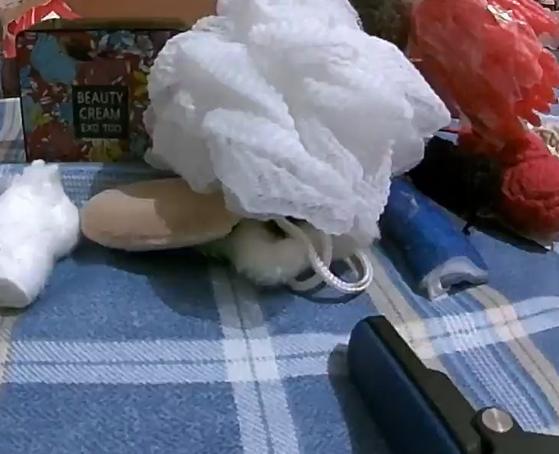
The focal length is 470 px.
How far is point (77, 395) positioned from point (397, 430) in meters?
0.07

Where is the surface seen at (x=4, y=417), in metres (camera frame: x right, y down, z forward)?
(-0.056, 0.043, 0.081)

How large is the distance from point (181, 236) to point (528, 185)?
0.473ft

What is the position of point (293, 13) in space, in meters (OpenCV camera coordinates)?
(0.007, -0.064, 0.132)

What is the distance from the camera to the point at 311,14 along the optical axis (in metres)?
0.14

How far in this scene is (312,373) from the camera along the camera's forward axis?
111 millimetres

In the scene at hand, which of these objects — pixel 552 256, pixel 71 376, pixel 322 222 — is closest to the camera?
pixel 71 376

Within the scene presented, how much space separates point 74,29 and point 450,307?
0.535 feet

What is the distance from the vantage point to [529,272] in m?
0.16

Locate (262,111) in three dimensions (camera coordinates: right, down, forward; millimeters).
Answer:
(-4, -29, 118)

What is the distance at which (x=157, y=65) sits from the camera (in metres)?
0.14

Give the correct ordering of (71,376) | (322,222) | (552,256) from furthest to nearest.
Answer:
(552,256) → (322,222) → (71,376)

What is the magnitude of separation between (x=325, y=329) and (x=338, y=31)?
0.09m

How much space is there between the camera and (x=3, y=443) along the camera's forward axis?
0.08 metres

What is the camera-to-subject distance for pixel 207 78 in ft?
0.41

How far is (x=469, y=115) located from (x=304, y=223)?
98mm

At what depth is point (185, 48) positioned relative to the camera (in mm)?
132

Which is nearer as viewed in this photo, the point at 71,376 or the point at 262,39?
the point at 71,376

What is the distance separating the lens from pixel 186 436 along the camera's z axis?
0.294ft

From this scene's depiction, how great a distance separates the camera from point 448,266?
5.69 inches

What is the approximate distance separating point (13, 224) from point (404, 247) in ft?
0.41

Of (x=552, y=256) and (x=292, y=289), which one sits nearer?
(x=292, y=289)

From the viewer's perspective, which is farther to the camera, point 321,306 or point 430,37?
point 430,37
